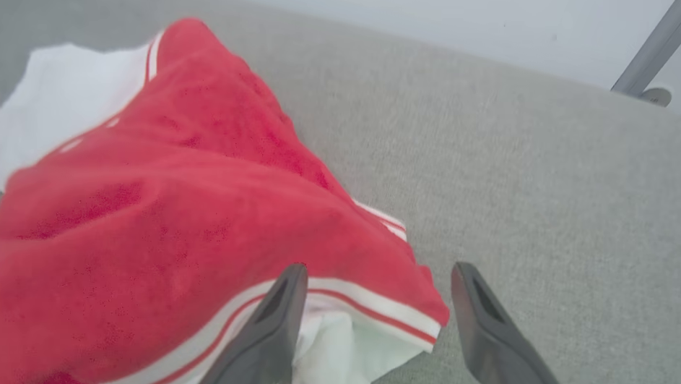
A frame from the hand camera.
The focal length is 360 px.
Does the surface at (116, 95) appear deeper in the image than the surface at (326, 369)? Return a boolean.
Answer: true
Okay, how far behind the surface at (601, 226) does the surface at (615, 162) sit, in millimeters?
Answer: 35 millimetres
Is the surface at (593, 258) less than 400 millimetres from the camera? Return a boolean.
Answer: true
